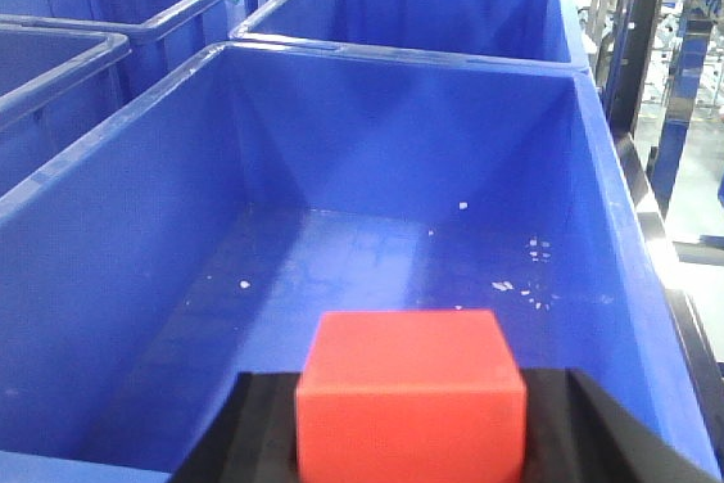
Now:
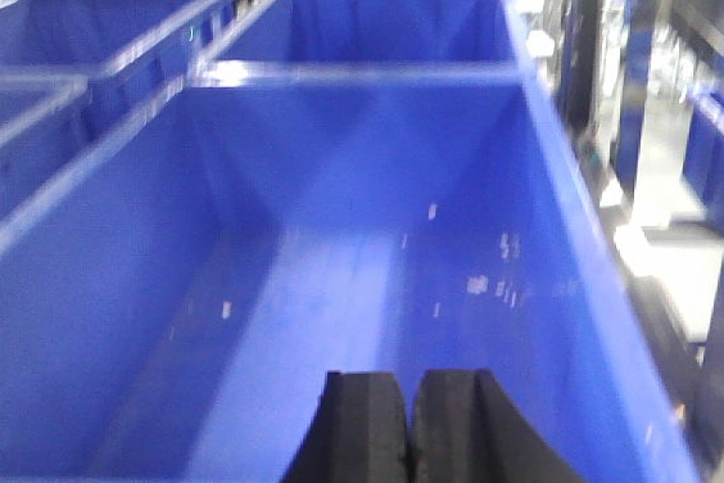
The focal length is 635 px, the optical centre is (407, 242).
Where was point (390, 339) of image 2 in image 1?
hidden
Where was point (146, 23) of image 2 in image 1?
out of view
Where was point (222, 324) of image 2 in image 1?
[239, 300]
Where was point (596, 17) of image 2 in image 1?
[651, 18]
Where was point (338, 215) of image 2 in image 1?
[366, 197]
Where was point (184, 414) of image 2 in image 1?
[192, 385]
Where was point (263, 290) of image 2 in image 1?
[284, 267]
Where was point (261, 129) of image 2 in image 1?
[297, 101]
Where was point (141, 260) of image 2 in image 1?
[164, 223]
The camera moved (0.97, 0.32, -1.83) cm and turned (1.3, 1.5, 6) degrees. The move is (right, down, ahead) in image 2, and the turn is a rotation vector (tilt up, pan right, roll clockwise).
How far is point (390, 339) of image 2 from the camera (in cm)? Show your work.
Match in image 1: hidden, so can't triangulate
Depth ≈ 53.4 cm
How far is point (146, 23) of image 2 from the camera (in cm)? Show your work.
Match in image 1: out of view, so can't triangulate
Depth ≈ 101.1 cm
